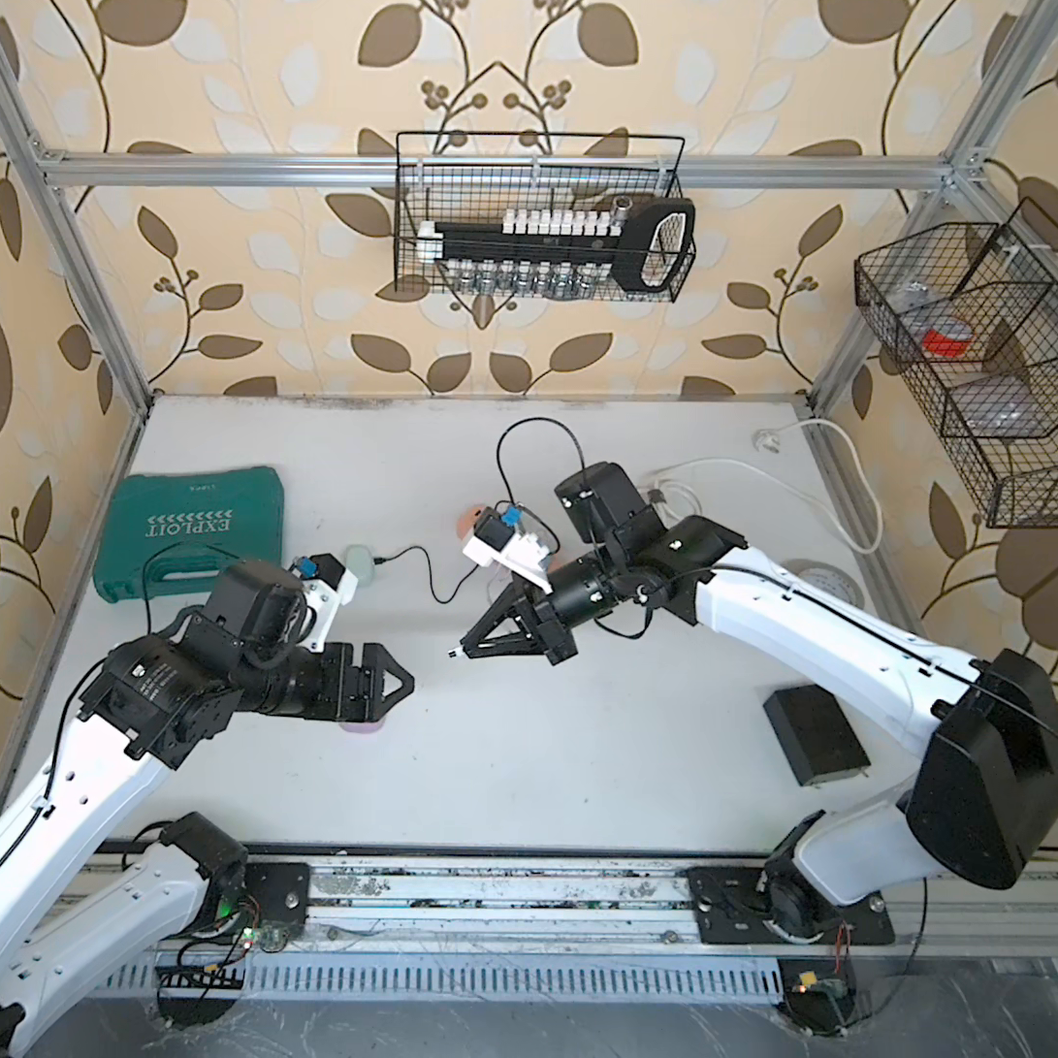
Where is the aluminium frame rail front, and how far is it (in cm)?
(150, 941), 59.5 cm
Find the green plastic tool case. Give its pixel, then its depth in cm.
(156, 537), 99.5 cm
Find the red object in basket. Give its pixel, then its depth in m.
(945, 338), 0.811 m
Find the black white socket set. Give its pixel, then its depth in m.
(641, 243), 0.845 m
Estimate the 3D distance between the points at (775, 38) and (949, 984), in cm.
102.4
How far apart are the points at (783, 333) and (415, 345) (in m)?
0.600
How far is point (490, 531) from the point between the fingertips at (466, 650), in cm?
13.1
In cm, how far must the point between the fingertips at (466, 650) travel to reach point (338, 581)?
14.6
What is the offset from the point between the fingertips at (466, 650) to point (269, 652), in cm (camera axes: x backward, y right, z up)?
14.5, -16.2, 3.5
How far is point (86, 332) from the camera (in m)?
1.115
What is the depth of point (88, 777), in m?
0.450
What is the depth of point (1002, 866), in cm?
43.0
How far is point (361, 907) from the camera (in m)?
0.759
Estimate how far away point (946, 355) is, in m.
0.837
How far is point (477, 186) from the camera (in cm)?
93.3
